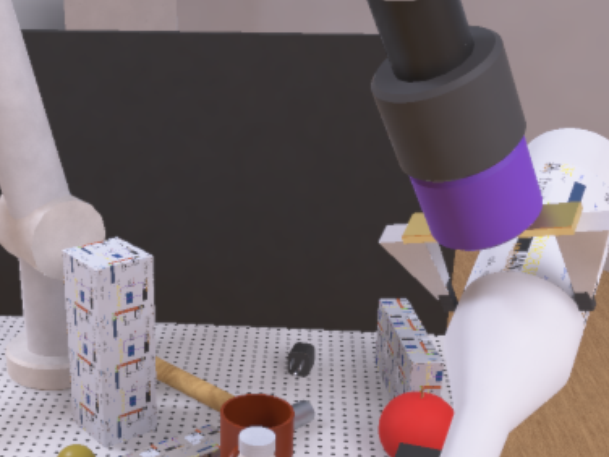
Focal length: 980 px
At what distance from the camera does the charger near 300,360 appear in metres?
Roughly 1.2 metres from the viewpoint.
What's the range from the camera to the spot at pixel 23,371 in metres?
Depth: 1.1 metres.
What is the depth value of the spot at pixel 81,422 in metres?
The spot at pixel 81,422 sits about 1.1 metres away.
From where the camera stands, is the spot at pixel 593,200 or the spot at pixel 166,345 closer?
That would be the spot at pixel 593,200.
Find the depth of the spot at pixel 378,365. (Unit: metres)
Somewhere near 1.2 metres.
